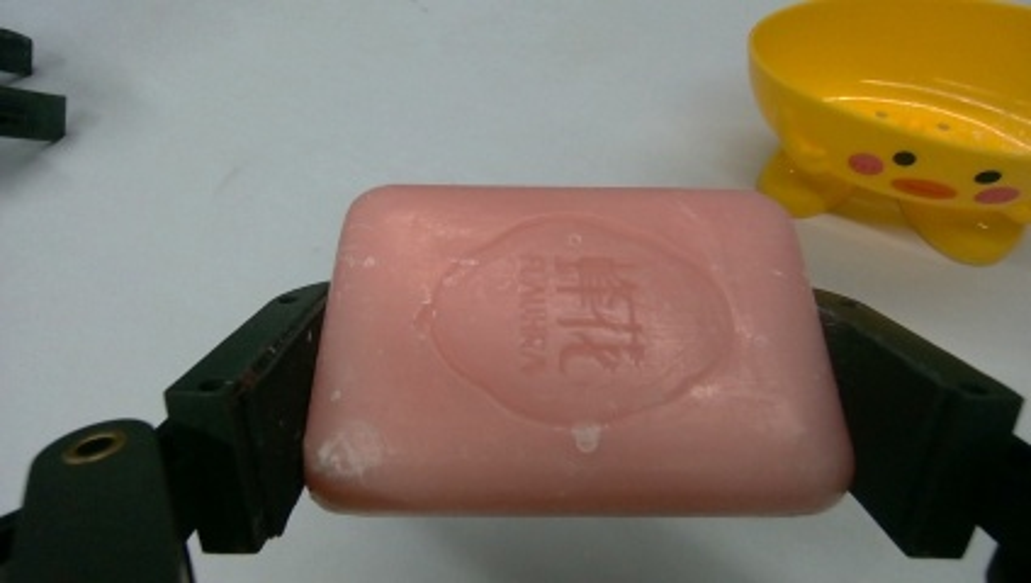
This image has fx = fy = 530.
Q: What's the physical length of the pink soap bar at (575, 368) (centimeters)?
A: Probably 7.4 centimeters.
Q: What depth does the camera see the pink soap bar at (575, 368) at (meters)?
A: I'd estimate 0.074 meters.
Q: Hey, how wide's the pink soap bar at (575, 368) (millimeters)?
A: Close to 50 millimeters.
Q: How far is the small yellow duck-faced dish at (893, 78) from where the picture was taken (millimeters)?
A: Estimated at 197 millimeters.
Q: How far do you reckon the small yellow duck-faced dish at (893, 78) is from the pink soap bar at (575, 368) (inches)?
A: Straight line: 8.0 inches.
